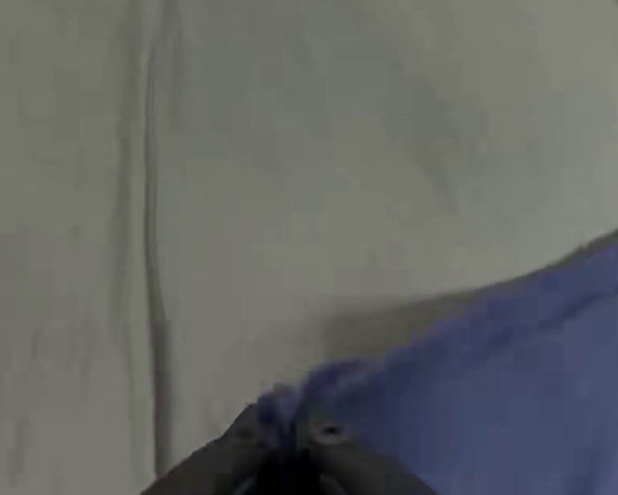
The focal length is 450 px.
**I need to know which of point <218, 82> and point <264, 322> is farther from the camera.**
point <218, 82>

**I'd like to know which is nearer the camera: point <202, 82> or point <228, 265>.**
point <228, 265>

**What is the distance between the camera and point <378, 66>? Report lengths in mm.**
264 millimeters

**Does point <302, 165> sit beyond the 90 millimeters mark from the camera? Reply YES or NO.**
YES

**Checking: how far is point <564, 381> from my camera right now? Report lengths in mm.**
193 millimeters

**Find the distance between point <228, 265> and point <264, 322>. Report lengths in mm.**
29 millimeters

